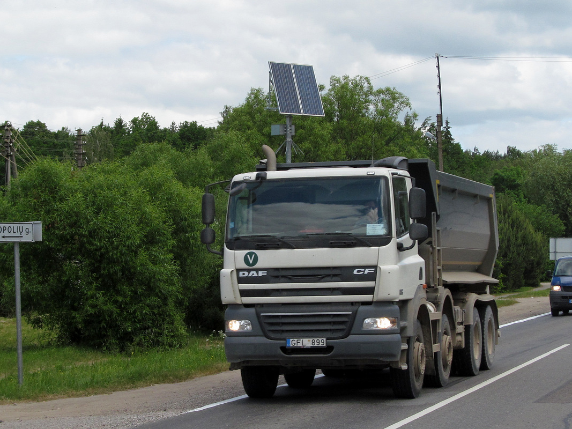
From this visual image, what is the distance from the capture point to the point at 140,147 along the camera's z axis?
34.0m

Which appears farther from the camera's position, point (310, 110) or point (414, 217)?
point (310, 110)

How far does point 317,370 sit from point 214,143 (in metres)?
26.1

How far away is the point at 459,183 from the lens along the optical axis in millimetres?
12493

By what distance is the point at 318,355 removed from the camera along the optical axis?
871 centimetres

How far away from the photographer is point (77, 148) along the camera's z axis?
152 feet

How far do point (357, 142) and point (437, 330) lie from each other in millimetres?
42492

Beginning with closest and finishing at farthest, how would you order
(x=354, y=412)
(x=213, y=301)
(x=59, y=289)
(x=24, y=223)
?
(x=354, y=412) → (x=24, y=223) → (x=59, y=289) → (x=213, y=301)

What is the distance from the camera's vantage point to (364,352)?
8586 millimetres

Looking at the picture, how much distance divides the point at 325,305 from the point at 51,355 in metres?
10.2

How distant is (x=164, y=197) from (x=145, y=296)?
9.85 feet

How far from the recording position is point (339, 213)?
8.90m

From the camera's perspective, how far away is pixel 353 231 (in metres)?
8.78

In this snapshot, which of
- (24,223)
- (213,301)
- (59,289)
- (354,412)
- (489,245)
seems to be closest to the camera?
(354,412)

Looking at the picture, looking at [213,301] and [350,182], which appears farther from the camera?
[213,301]

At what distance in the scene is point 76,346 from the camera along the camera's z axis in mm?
18147

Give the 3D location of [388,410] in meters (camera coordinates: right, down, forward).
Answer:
(1.22, 2.34, 8.71)

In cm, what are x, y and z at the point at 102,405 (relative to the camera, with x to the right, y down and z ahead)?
(-258, 268, 1032)

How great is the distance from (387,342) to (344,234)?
4.47 ft

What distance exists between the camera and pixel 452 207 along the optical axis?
39.5ft

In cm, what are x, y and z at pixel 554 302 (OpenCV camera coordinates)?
(957, 314, 2584)

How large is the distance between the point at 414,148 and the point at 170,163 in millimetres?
26793
